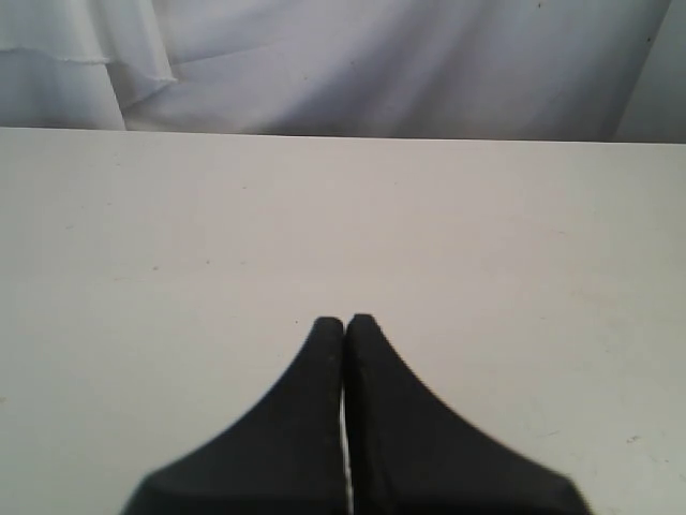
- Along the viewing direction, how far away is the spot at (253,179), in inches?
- 23.4 inches
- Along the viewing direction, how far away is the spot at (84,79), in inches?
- 31.2 inches
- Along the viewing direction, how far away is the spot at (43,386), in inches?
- 13.4 inches
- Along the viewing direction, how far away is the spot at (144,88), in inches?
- 33.5 inches
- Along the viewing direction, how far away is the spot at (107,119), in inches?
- 32.8 inches
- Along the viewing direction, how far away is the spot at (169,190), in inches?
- 22.4 inches
